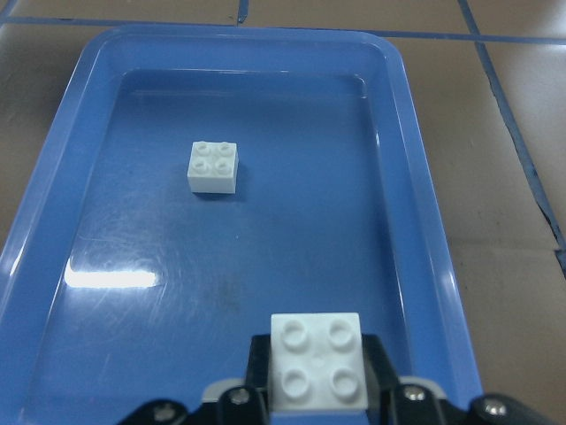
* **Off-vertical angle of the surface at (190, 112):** 89 deg
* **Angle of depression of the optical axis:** 57 deg
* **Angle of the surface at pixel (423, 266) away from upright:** 13 deg
